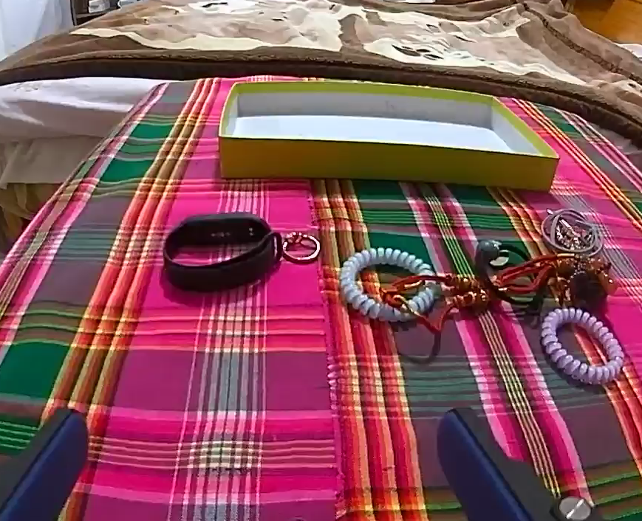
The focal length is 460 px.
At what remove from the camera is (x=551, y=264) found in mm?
257

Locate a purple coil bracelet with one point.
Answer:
(583, 346)

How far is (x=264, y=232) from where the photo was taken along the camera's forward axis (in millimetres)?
261

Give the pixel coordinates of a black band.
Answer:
[219, 254]

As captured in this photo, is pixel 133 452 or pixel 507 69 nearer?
pixel 133 452

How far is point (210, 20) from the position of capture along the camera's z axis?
3.717 ft

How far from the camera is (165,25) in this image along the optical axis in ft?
3.148

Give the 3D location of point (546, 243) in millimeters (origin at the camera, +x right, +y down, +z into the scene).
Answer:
(160, -14, 294)

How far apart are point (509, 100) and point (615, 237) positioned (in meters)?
0.306

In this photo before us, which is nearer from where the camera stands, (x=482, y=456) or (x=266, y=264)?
(x=482, y=456)

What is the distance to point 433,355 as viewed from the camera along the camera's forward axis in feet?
0.700

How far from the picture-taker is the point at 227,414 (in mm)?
178

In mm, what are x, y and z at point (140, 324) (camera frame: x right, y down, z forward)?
(-90, 32, 214)

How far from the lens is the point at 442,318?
0.754ft

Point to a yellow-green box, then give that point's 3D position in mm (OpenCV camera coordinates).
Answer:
(386, 159), at (50, -75, 333)

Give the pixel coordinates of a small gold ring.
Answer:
(302, 248)

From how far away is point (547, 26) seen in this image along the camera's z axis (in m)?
1.434

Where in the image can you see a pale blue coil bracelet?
(386, 283)

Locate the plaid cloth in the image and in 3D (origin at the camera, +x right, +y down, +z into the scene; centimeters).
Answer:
(238,442), at (-3.2, 7.2, 16.7)

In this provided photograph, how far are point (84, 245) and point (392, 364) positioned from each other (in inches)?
7.75

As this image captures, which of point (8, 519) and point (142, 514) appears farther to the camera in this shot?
point (142, 514)

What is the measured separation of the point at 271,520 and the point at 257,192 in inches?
8.97

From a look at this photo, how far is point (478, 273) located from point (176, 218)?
0.640ft
